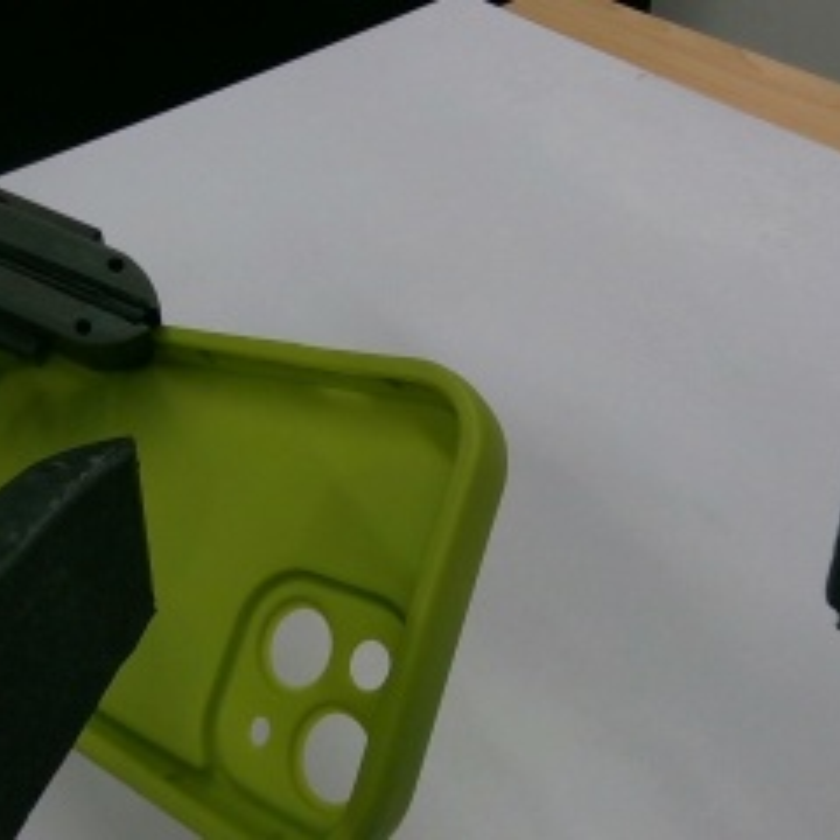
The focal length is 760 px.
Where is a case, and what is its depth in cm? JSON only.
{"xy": [257, 540], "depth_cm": 13.4}
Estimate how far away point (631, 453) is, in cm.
28.2
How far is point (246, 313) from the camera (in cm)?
36.2
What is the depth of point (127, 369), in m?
0.163
